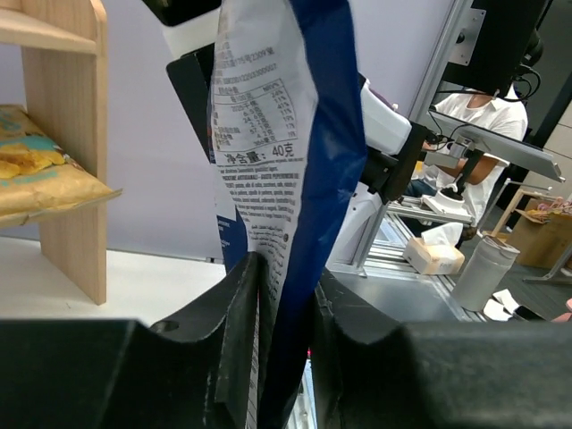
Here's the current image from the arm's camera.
distance from camera to the surface at x=559, y=70: 3743 millimeters
camera range to the surface at x=252, y=341: 116 millimeters
depth of the surface at x=484, y=83: 801 millimeters
foreground pick, the surface at x=263, y=239 vs the surface at x=220, y=302: The surface at x=220, y=302
